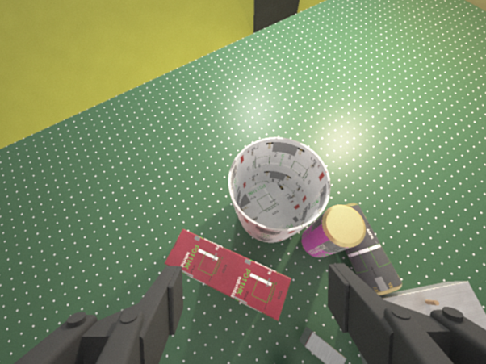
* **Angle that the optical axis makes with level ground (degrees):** 67
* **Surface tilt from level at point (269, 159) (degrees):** 87
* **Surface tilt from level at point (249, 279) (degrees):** 0
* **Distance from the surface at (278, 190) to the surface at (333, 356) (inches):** 10
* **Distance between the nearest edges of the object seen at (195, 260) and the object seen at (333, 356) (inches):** 3
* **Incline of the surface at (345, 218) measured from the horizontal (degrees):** 0
